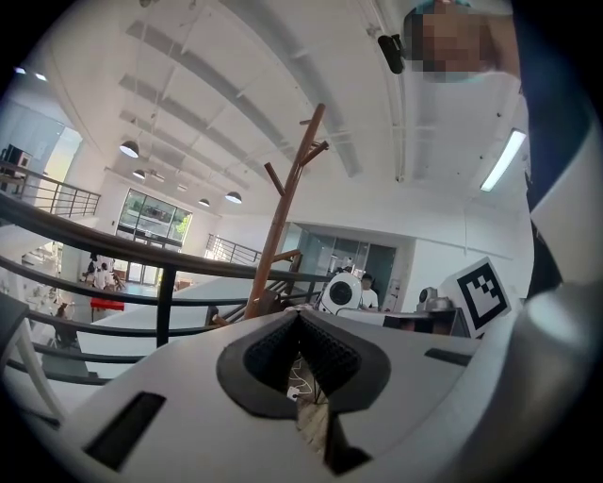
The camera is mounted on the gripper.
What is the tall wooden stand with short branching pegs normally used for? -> It is normally used for hanging coats, hats and bags.
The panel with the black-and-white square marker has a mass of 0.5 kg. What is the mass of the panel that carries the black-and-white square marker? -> 0.5 kg
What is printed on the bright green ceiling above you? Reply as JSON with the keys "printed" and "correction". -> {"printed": null, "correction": "The ceiling is white, not bright green, and no print can be seen on it."}
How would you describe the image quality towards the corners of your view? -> Dark, with heavy fisheye vignetting.
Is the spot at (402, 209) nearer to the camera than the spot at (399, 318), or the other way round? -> the spot at (399, 318)
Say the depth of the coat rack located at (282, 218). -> 0.36 m
